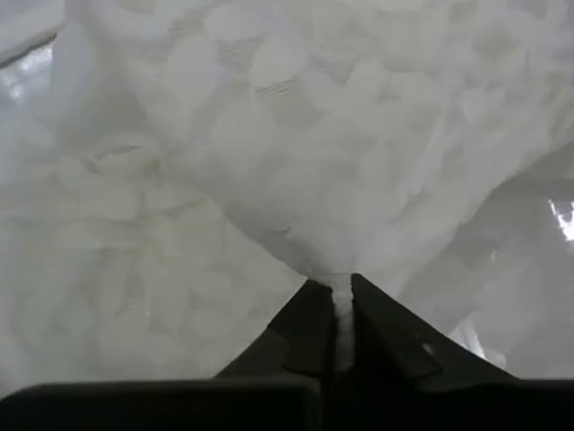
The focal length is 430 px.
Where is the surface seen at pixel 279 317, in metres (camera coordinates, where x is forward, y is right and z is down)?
(0.081, -0.001, 0.019)

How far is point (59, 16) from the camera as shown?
0.434ft

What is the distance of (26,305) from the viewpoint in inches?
5.33

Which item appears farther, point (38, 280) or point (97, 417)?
point (38, 280)

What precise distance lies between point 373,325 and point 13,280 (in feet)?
0.384

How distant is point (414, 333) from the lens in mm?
71

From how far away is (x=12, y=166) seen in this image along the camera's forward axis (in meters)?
0.132

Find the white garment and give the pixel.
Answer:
(336, 281)

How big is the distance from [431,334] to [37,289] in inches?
4.82

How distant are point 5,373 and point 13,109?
82 mm

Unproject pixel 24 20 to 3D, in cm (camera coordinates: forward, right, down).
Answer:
(12.9, -7.8, -5.8)

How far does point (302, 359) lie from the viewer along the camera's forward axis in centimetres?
6.3

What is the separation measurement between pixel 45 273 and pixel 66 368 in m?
0.032

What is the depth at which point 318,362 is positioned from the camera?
0.062m

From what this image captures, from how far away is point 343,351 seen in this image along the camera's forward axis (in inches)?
3.59

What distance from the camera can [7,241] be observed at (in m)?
0.133

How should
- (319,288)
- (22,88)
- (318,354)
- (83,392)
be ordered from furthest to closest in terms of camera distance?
(22,88)
(319,288)
(318,354)
(83,392)

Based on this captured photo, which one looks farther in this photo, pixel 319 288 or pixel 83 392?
pixel 319 288
